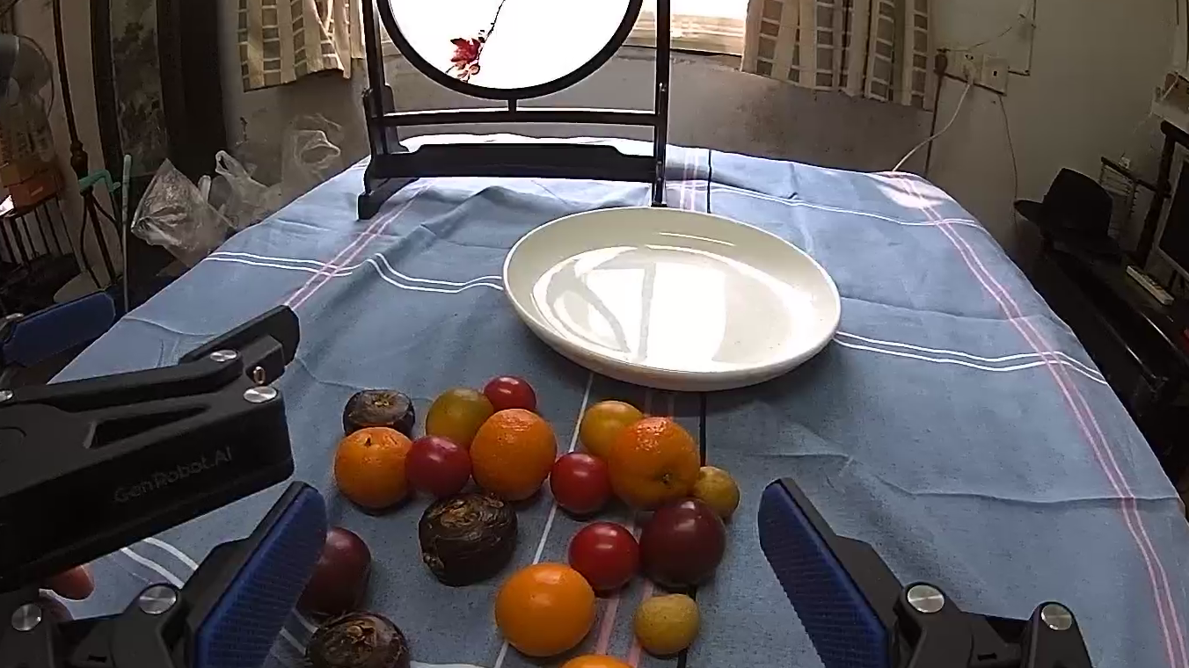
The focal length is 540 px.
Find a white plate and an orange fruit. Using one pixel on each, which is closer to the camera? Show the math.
White plate: at (651, 295), depth ≈ 41.9 cm
Orange fruit: at (514, 446), depth ≈ 24.8 cm
Comparison: 24.8 < 41.9
Closer to the camera: orange fruit
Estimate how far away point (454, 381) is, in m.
0.342
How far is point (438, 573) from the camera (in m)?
0.218
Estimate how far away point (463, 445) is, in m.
0.273
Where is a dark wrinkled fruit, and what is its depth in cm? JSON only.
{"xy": [357, 657], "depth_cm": 17.1}
